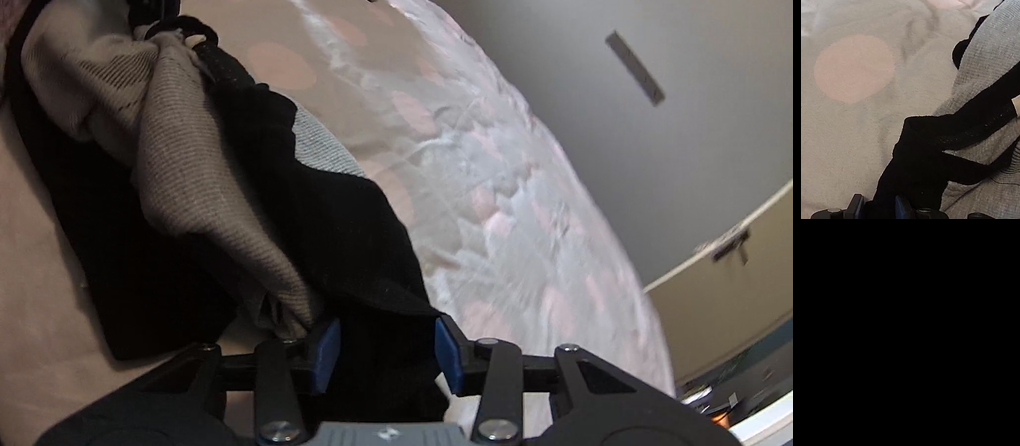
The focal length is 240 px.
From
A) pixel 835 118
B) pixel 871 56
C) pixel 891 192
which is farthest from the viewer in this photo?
pixel 871 56

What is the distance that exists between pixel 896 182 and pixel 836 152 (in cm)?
6.1

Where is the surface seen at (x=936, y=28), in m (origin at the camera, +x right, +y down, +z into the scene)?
(0.027, -0.079, 0.223)

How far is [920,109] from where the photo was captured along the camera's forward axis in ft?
0.612

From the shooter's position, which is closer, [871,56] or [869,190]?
[869,190]

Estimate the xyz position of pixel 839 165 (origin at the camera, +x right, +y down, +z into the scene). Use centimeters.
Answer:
(-5.2, 4.1, 16.8)

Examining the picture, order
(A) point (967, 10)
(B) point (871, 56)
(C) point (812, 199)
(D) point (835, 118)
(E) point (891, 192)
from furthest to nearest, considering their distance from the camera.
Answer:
(A) point (967, 10) → (B) point (871, 56) → (D) point (835, 118) → (C) point (812, 199) → (E) point (891, 192)

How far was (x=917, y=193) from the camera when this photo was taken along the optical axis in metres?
0.133

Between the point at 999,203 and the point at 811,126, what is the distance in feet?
0.495

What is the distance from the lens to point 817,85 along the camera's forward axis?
0.198 metres

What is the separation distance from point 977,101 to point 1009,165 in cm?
4.3

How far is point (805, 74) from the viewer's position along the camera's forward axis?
204mm

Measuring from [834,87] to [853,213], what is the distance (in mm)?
124

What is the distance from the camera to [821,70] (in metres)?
0.205

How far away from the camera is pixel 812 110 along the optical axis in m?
0.188

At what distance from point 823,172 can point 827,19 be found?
163 mm

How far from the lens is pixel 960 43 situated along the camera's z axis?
0.207 m

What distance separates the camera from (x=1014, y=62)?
0.144 metres

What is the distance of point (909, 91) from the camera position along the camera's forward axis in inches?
7.61

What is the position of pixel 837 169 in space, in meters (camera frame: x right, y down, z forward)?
(-0.054, 0.044, 0.167)

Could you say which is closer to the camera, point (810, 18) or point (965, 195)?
point (965, 195)

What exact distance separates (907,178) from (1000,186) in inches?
2.26

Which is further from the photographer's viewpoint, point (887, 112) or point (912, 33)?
point (912, 33)
